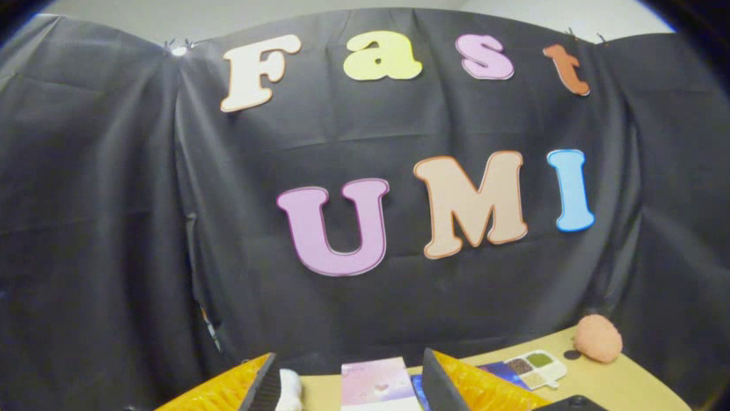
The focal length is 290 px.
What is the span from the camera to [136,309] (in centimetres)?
51.8

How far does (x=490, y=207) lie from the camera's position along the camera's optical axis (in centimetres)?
80.8

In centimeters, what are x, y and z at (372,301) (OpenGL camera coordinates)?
(2.4, -32.8, -82.0)

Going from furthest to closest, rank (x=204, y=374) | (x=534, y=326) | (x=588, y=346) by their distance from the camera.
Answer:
1. (x=534, y=326)
2. (x=204, y=374)
3. (x=588, y=346)

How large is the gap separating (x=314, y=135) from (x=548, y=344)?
3.379 feet

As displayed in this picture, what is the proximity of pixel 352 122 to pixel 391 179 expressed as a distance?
228 mm

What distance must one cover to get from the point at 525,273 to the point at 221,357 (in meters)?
1.08

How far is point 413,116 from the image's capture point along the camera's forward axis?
32.54 inches

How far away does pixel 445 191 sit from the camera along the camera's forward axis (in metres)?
0.81

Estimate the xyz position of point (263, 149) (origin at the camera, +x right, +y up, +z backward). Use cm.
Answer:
(-30.9, 20.9, -84.5)

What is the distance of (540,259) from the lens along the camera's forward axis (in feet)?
2.62

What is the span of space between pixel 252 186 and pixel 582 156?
1.12 m

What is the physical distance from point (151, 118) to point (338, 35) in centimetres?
69.7

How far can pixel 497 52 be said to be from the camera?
81.4 centimetres

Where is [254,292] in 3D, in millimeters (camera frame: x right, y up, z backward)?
(-354, -310, -832)

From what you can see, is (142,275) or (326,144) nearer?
(142,275)

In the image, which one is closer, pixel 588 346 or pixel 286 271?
pixel 588 346

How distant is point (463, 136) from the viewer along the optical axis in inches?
32.12

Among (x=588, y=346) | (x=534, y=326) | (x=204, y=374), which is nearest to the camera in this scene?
(x=588, y=346)

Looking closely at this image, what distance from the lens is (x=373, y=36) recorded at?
0.84 m

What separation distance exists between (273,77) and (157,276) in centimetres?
80.3

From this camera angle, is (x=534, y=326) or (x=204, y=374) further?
(x=534, y=326)

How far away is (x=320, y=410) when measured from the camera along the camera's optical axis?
20.32 inches
